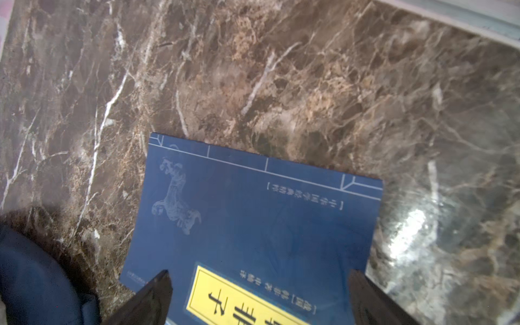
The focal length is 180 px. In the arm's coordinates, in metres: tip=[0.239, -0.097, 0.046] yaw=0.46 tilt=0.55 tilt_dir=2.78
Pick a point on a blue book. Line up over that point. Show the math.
Blue book: at (257, 228)
Spot straight below the gripper: (275, 237)
Offset right in the picture: about -0.013 m
Offset up in the picture: about 0.003 m
Picture right, in the arm's axes = (cos(yaw), sin(yaw)) = (cos(0.46), sin(0.46)) = (0.896, 0.444)
Picture up, in the arm's axes = (-sin(yaw), cos(yaw)) = (-0.444, 0.896)
Move = offset right * picture right + offset up * picture up = -0.013 * (0.896, 0.444) + 0.003 * (-0.444, 0.896) = (-0.013, -0.003) m
Goal = tip + move = (0.239, -0.097) + (-0.013, -0.003) = (0.226, -0.100) m
Length of the move = sqrt((-0.013)^2 + (-0.003)^2) = 0.013 m
Already lined up (within 0.02 m)? 0.013 < 0.02, so yes
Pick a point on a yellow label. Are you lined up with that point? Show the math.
Yellow label: at (223, 304)
Spot straight below the gripper: (275, 237)
Offset right in the picture: about -0.035 m
Offset up in the picture: about -0.048 m
Picture right, in the arm's axes = (cos(yaw), sin(yaw)) = (cos(0.46), sin(0.46)) = (0.896, 0.444)
Picture up, in the arm's axes = (-sin(yaw), cos(yaw)) = (-0.444, 0.896)
Move = offset right * picture right + offset up * picture up = -0.035 * (0.896, 0.444) + (-0.048) * (-0.444, 0.896) = (-0.010, -0.059) m
Goal = tip + move = (0.239, -0.097) + (-0.010, -0.059) = (0.229, -0.156) m
Length of the move = sqrt((-0.010)^2 + (-0.059)^2) = 0.060 m
Lined up (within 0.02 m)? 0.060 >= 0.02, so no
